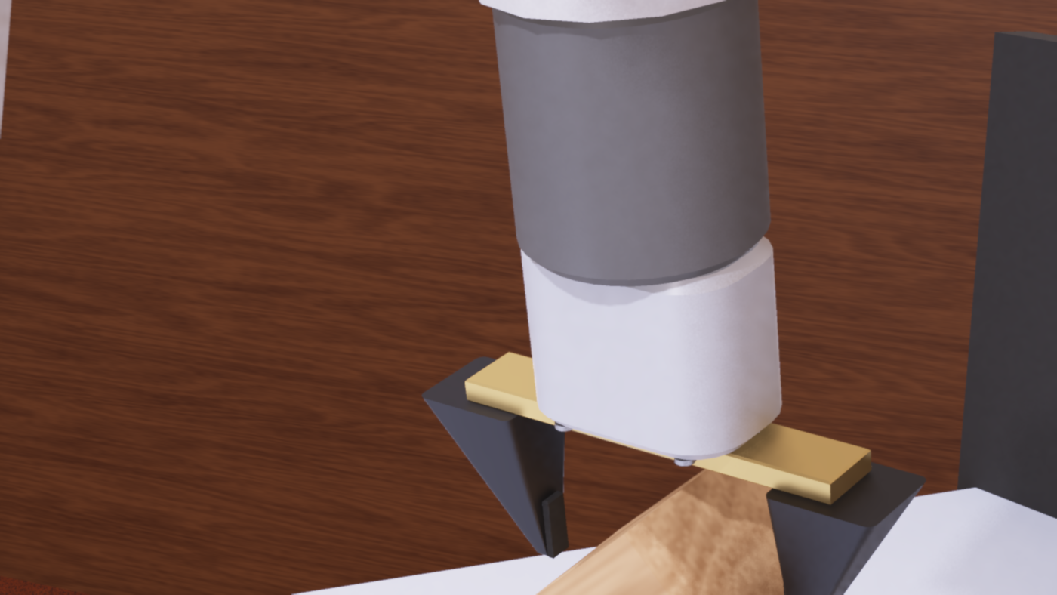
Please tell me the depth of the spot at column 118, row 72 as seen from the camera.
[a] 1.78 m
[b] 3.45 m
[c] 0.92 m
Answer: b
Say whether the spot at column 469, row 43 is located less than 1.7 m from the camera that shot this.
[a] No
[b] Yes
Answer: a
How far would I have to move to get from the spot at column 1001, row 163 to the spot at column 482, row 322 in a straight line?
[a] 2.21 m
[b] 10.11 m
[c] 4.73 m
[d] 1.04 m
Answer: a
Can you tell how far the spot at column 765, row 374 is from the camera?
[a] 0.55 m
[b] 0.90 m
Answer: a
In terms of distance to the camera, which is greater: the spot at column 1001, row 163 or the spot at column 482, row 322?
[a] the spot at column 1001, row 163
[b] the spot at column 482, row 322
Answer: b
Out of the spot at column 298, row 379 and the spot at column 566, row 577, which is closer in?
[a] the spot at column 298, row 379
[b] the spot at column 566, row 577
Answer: b
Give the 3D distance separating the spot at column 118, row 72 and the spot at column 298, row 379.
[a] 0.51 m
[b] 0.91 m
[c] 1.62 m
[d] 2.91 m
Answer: a
